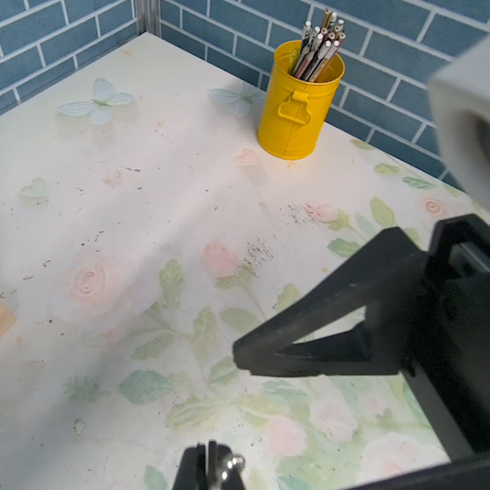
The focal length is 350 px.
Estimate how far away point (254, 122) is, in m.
0.564
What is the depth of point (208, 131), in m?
0.545
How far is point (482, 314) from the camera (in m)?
0.104
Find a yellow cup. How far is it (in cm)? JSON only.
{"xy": [296, 108], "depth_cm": 45.7}
